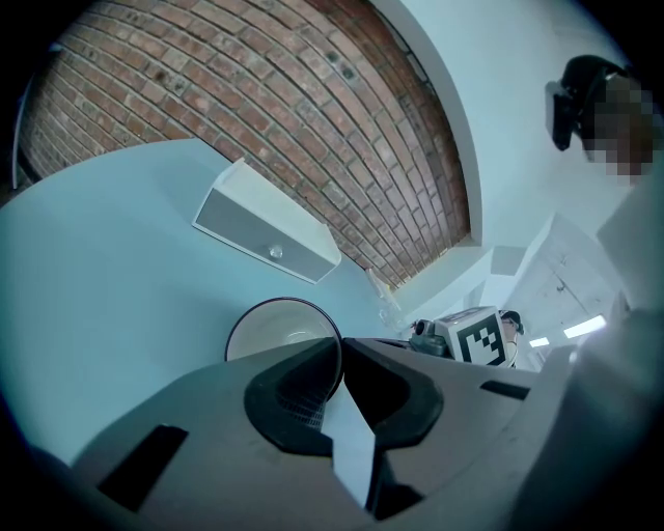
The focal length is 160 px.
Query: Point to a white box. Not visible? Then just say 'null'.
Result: (265, 222)
